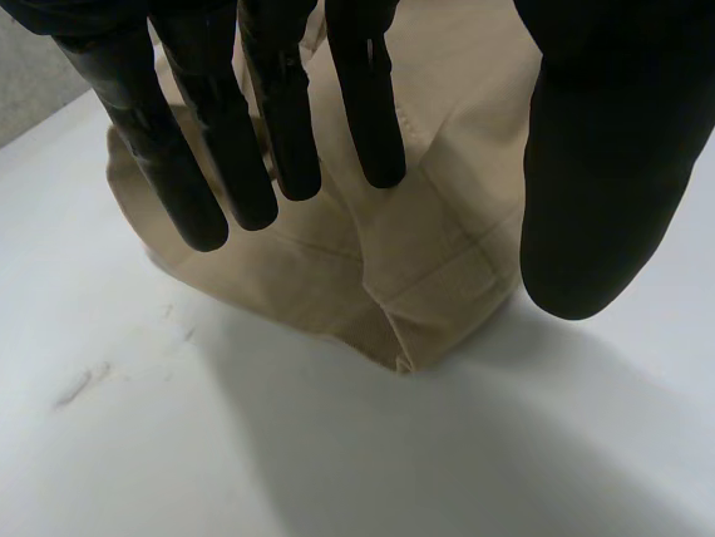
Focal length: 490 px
| sensor-to-spot at (171, 439) distance | 15.7 centimetres |
| the spot at (161, 423) depth from viewpoint | 16.4 centimetres |
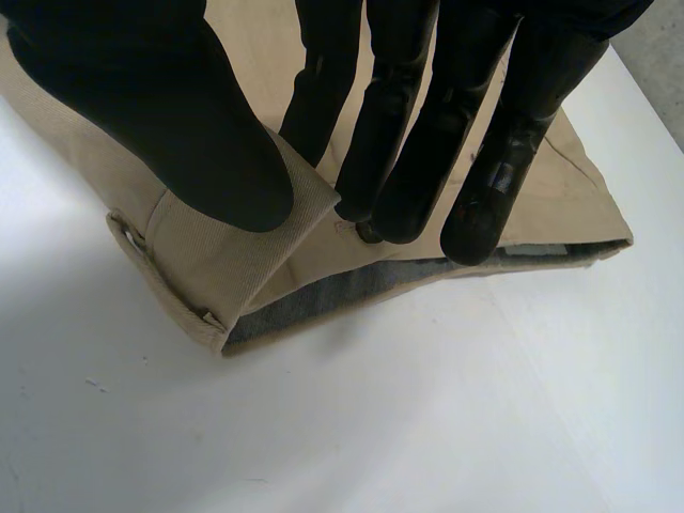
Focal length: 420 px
| sensor-to-spot at (588, 317) distance | 28.9 centimetres |
| the spot at (51, 237) depth from viewpoint | 14.2 centimetres |
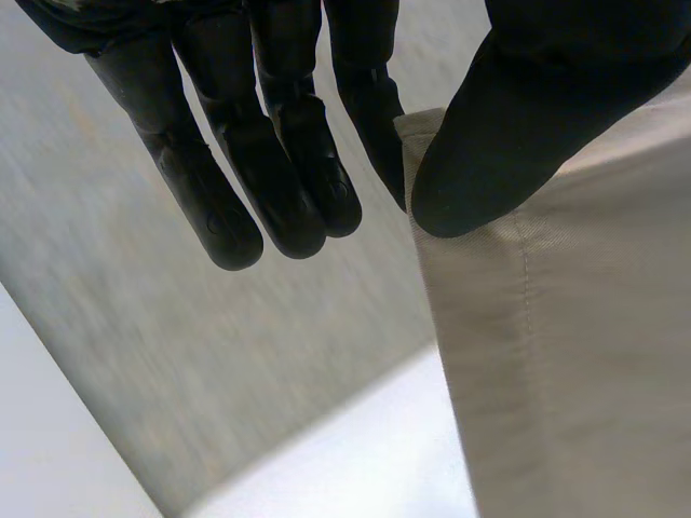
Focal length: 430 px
| sensor-to-spot at (158, 209) distance | 65.7 centimetres |
| the spot at (95, 91) depth from viewpoint | 64.3 centimetres |
